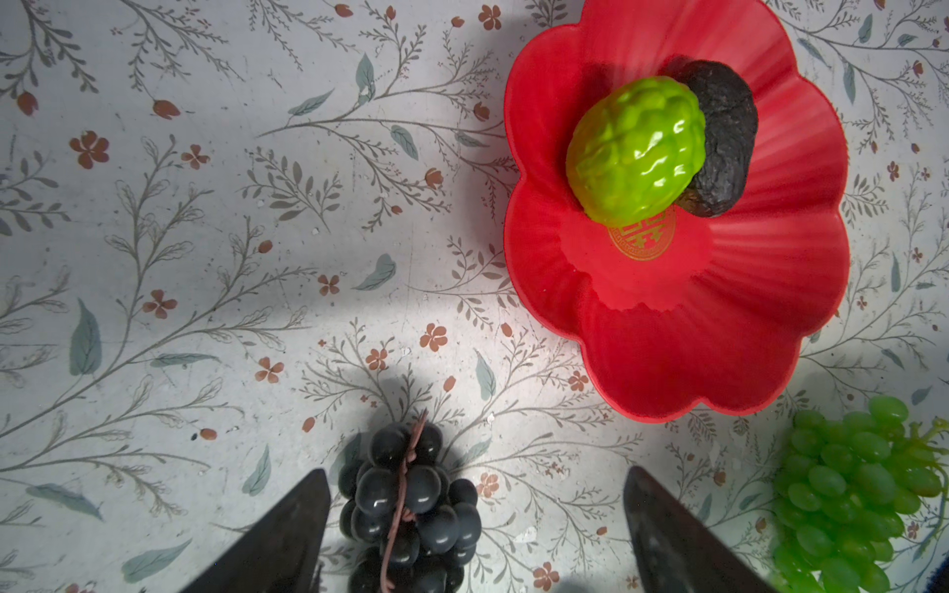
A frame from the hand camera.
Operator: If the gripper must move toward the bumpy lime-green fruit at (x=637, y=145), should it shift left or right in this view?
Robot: right
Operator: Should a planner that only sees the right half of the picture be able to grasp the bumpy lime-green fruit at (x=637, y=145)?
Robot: yes
